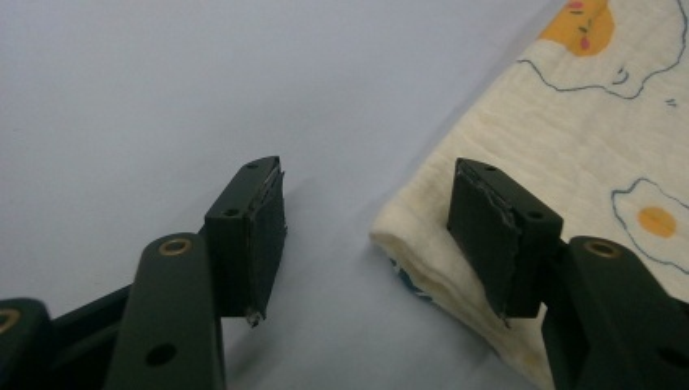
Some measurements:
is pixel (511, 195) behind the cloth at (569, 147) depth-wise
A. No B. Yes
A

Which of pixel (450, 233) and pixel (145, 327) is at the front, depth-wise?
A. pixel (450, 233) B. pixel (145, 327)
B

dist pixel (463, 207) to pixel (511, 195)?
0.6 inches

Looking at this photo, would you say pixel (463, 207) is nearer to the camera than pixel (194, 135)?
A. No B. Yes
B

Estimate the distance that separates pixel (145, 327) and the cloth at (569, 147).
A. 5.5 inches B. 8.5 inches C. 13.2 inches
A

